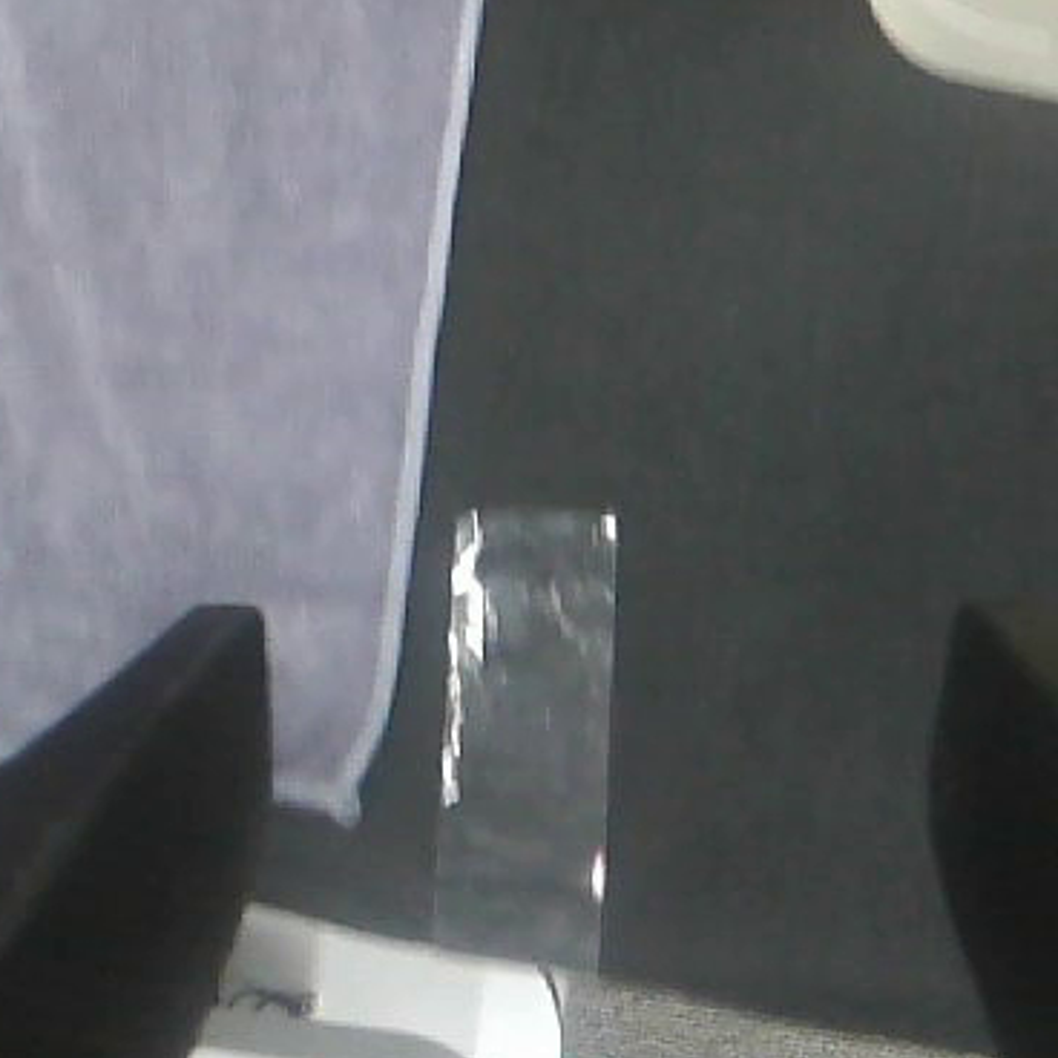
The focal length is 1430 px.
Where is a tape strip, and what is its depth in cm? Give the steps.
Position in the image: (521, 731)
Edges: (516, 953), (535, 511)
Size in pixels = √((535 - 516)² + (953 - 511)²) = 442 px
Physical size ≈ 11.6 cm
Distance = focal length × physical size / size in pixels = 1430 × 11.6 / 442 = 37.5 cm
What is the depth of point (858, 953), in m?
0.381
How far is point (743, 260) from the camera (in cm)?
39.6
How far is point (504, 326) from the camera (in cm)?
39.6
